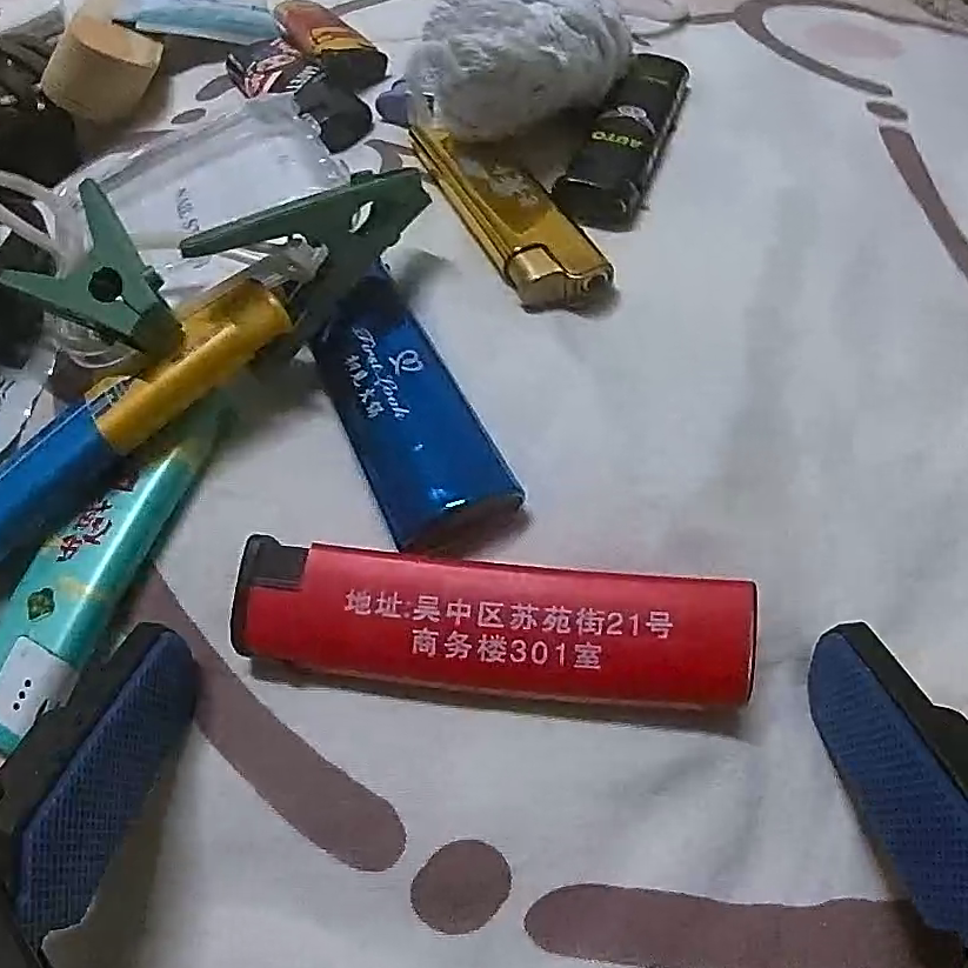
How wide does the blue lighter located at <438, 475> measure?
about 21 millimeters

Which has the larger depth value, the blue lighter located at <438, 475> or the white pompom?
the white pompom

